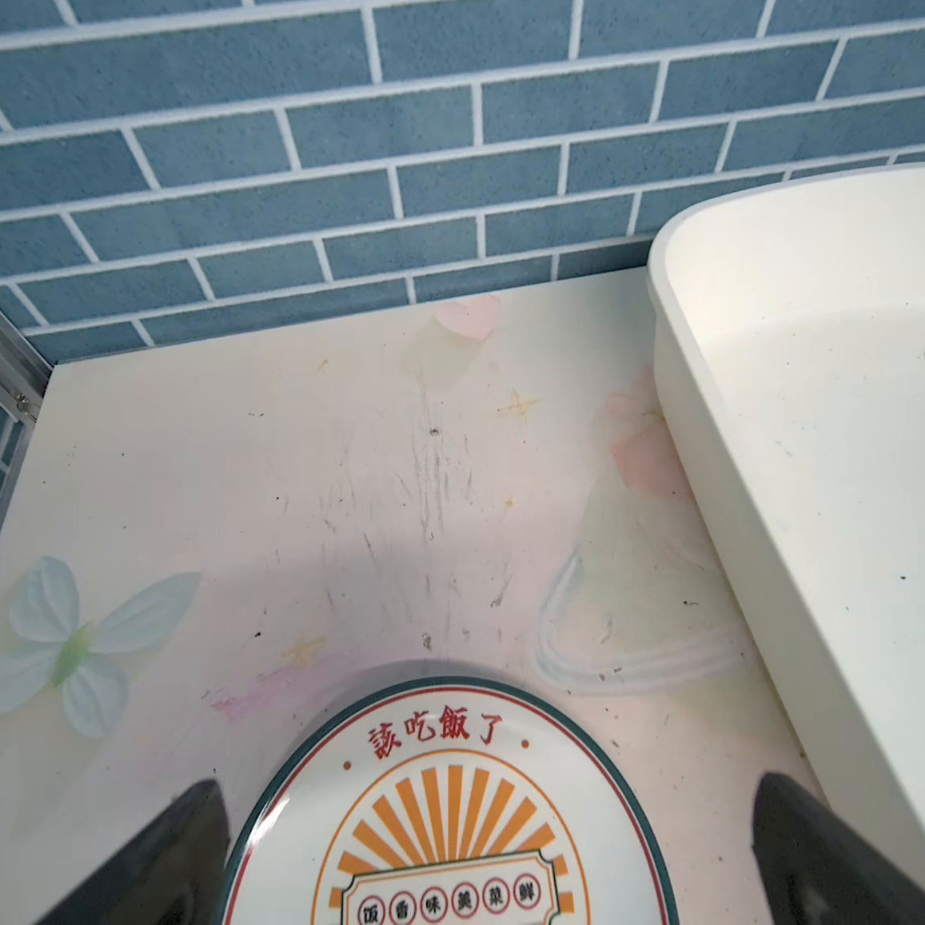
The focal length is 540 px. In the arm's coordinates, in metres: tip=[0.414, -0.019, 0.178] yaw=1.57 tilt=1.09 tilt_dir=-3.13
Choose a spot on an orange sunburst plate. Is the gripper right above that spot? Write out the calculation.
Orange sunburst plate: at (455, 830)
Spot straight below the gripper: (491, 863)
Error right in the picture: about -0.016 m
Error up in the picture: about 0.011 m
Picture right, in the arm's axes = (cos(yaw), sin(yaw)) = (cos(1.57), sin(1.57)) = (0.001, 1.000)
Picture up, in the arm's axes = (-sin(yaw), cos(yaw)) = (-1.000, 0.001)
Move = error right * picture right + error up * picture up = -0.016 * (0.001, 1.000) + 0.011 * (-1.000, 0.001) = (-0.011, -0.016) m
Goal = tip + move = (0.414, -0.019) + (-0.011, -0.016) = (0.403, -0.035) m
Length of the move = sqrt((-0.011)^2 + (-0.016)^2) = 0.019 m
Lined up (within 0.02 m)? 0.019 < 0.02, so yes
